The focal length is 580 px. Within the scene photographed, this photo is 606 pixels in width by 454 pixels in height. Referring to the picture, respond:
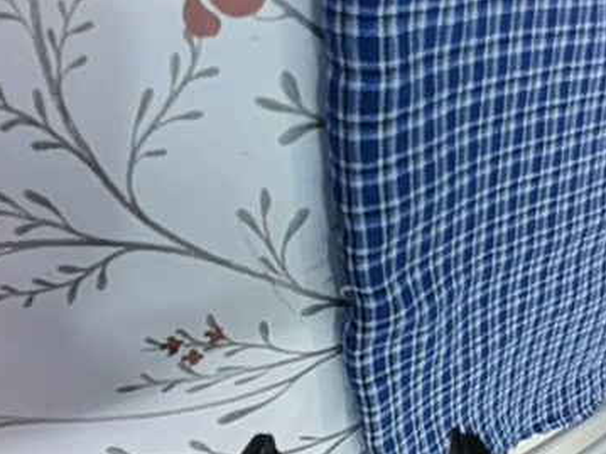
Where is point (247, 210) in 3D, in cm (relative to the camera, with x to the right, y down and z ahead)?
(-1.0, -0.3, 10.5)

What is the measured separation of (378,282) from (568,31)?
69 mm

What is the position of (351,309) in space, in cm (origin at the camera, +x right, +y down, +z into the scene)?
(1.0, 1.8, 12.1)

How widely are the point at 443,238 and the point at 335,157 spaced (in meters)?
0.035

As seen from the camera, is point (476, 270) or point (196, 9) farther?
point (476, 270)

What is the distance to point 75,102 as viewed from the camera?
0.084 meters

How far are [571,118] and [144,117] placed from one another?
0.317ft

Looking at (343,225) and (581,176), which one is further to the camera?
(581,176)

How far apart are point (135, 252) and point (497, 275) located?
0.290 ft

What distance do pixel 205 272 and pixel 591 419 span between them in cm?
19.2

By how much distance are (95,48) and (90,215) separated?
2.8 centimetres

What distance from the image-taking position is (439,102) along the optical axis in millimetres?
104

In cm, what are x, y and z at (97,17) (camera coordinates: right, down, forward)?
(-3.2, -3.1, 8.0)

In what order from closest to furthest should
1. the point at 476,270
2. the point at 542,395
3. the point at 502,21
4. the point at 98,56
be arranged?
the point at 98,56 < the point at 502,21 < the point at 476,270 < the point at 542,395

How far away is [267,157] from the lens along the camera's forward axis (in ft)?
0.336

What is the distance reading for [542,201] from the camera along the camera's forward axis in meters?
0.134

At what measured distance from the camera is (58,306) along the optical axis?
97 mm

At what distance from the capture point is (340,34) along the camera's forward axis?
0.087m

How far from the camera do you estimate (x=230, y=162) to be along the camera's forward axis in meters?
0.100

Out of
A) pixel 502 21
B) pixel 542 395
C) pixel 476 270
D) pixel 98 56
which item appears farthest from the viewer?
pixel 542 395

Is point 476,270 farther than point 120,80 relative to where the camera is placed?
Yes

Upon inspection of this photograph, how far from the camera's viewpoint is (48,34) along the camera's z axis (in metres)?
0.078

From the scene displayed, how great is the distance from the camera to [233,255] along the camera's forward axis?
4.25 inches
